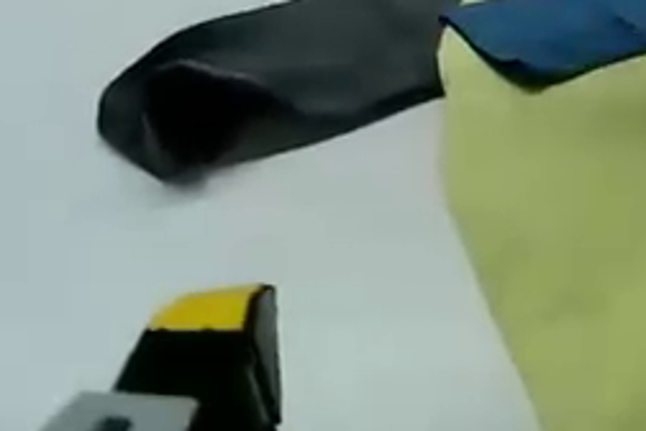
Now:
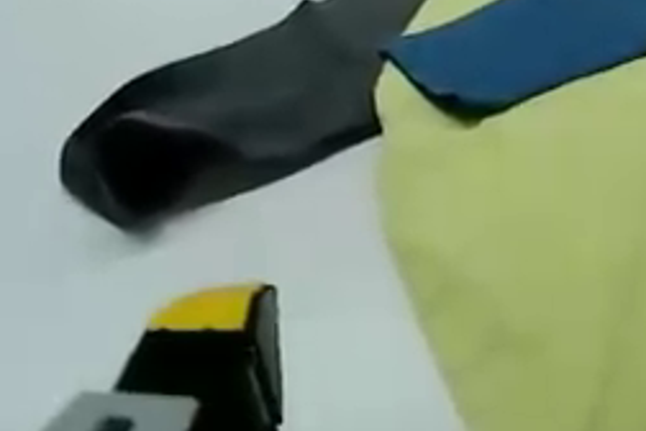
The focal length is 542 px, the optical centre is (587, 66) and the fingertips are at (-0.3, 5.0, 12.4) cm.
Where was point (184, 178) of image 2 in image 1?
[235, 130]
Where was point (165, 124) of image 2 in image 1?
[218, 73]
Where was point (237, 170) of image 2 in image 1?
[290, 125]
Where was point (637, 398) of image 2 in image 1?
out of view
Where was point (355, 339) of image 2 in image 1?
[413, 302]
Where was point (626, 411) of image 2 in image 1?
out of view
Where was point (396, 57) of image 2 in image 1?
[456, 23]
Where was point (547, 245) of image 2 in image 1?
[610, 213]
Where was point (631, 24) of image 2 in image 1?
out of view
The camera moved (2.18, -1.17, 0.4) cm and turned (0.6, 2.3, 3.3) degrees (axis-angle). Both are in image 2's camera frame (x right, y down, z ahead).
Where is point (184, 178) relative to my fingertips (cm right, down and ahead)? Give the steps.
In image 1: (235, 130)
Lens distortion: too large to triangulate
Depth ~ 21.6 cm
Right of the camera ~ -20.5 cm
Down from the camera ~ 5.7 cm
From the fingertips = (right, down, depth) - fingertips = (-20.5, 5.7, 21.6) - (-0.3, 5.0, 12.4) = (-20.2, 0.7, 9.2) cm
Would closing now pinch that exact spot? no
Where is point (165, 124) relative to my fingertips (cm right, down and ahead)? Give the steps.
In image 1: (218, 73)
Lens distortion: too large to triangulate
Depth ~ 20.9 cm
Right of the camera ~ -21.1 cm
Down from the camera ~ 2.9 cm
From the fingertips = (right, down, depth) - fingertips = (-21.1, 2.9, 20.9) - (-0.3, 5.0, 12.4) = (-20.8, -2.1, 8.5) cm
Would closing now pinch that exact spot? no
